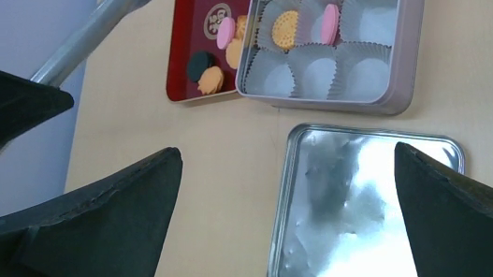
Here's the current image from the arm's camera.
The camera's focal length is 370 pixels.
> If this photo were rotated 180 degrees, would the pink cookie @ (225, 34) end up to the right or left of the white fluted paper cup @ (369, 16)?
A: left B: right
B: right
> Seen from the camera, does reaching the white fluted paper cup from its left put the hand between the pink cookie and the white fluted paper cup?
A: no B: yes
B: yes
